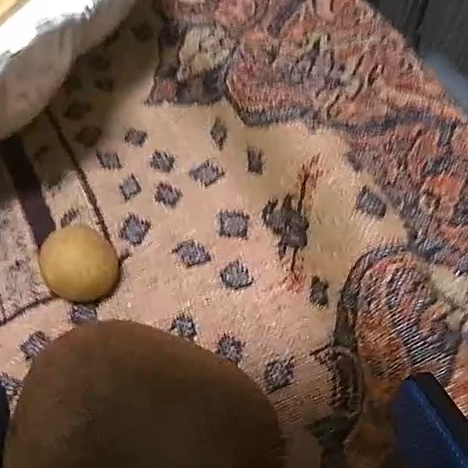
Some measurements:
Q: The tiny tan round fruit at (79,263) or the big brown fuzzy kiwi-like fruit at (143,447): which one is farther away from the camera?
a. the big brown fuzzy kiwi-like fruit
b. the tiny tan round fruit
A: b
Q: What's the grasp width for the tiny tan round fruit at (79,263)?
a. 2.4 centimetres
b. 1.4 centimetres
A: a
